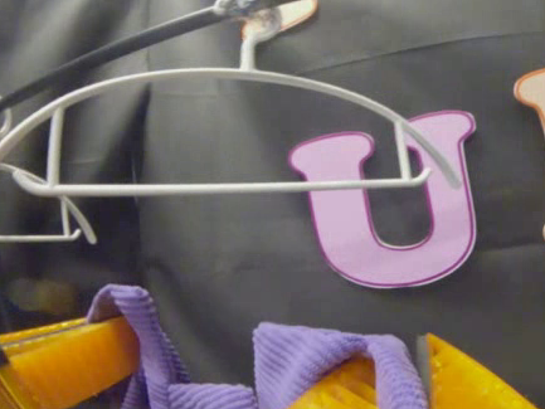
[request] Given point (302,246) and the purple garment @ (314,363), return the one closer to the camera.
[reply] The purple garment @ (314,363)
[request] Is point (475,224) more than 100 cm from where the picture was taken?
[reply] No
